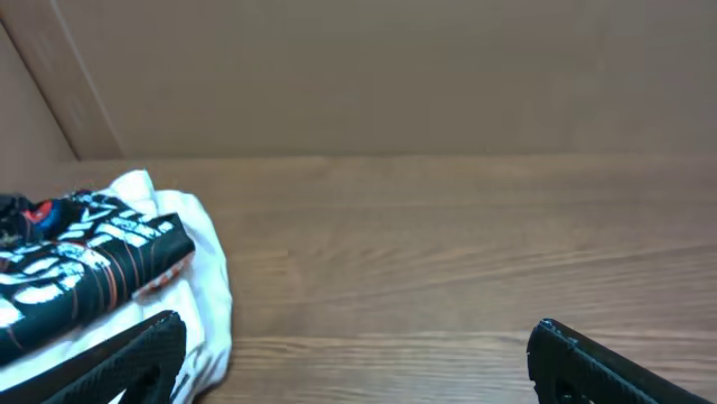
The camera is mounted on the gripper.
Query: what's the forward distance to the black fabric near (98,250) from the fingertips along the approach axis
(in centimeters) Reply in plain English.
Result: Only counting the approach direction, the black fabric near (98,250) is forward of the fingertip plane by 16.0 centimeters.
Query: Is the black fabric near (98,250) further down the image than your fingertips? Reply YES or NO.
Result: NO.
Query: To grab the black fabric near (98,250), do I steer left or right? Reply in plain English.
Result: From the hand's current position, the black fabric near (98,250) is to the left.
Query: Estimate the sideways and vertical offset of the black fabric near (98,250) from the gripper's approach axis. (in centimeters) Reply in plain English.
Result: In the gripper's own frame, pointing the fingers straight at the black fabric near (98,250) calls for a shift of 19.9 centimeters to the left and 8.2 centimeters down.
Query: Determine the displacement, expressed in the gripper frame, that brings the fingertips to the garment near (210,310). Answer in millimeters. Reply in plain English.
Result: The hand-frame displacement from the fingertips to the garment near (210,310) is 138 millimeters to the left, 165 millimeters down and 187 millimeters forward.
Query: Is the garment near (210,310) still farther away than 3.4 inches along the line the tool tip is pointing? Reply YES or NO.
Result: YES
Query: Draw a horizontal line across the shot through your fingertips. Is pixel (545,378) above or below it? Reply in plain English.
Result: In the shot, pixel (545,378) is below the fingertips.
